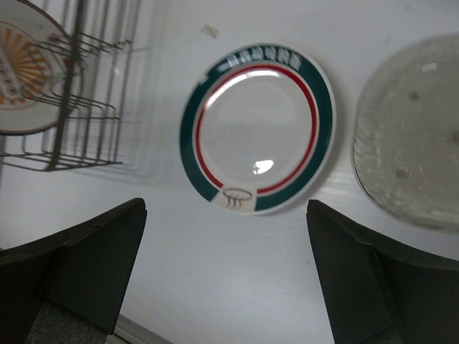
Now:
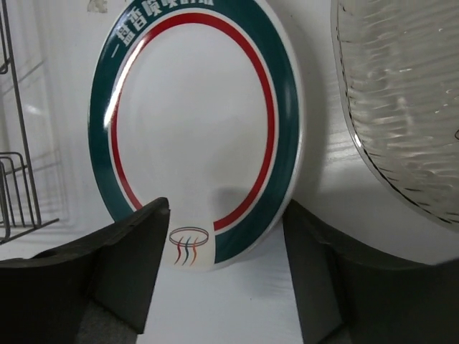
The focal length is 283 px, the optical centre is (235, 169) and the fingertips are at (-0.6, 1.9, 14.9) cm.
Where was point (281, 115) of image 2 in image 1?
[319, 139]
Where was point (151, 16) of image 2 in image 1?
[255, 58]
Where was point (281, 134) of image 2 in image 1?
[317, 148]
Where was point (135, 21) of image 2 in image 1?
[243, 56]
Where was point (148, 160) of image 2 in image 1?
[221, 141]
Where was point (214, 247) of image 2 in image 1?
[254, 203]
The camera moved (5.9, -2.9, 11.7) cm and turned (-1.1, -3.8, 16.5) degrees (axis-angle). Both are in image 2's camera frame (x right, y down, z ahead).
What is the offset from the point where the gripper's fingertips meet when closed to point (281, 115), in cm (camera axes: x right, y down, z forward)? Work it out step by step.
Match in image 1: (319, 139)
Lens distortion: small
Without the rotation = (319, 139) rotated by (1.1, 3.8, -16.5) degrees = (327, 107)
Shift in x = 327 − 281 = 46 px
Pixels from centre = 327 − 235 = 92 px
Depth = (focal length × move right − pixels from centre × move ahead) / shift = (283 × 5.9 − 92 × 11.7) / 46 = (1669.7 − 1076.4) / 46 = 593.3 / 46 = 12.9 cm
Right of the camera = (x − centre x) × depth / focal length = (281 − 235) × 12.9 / 283 = 2.1 cm
Down from the camera = (y − centre y) × depth / focal length = (115 − 169) × 12.9 / 283 = -2.5 cm
Offset = (right, down, depth) − fingertips = (2.1, -2.5, 12.9) − (-0.6, 1.9, 14.9) = (2.7, -4.4, -2.0) cm
Would closing now pinch that exact spot? no
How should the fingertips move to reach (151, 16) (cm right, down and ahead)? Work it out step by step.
Match in image 1: (255, 58)
Lens distortion: small
Without the rotation = (255, 58) rotated by (1.1, 3.8, -16.5) degrees = (240, 48)
Shift in x = 240 − 151 = 89 px
Pixels from centre = 240 − 235 = 5 px
Depth = (focal length × move right − pixels from centre × move ahead) / shift = (283 × 5.9 − 5 × 11.7) / 89 = (1669.7 − 58.5) / 89 = 1611.2 / 89 = 18.1 cm
Right of the camera ≈ -5.5 cm
Down from the camera ≈ -10.0 cm
Offset = (right, down, depth) − fingertips = (-5.5, -10.0, 18.1) − (-0.6, 1.9, 14.9) = (-4.9, -11.9, 3.2) cm
Would closing now pinch that exact spot? no
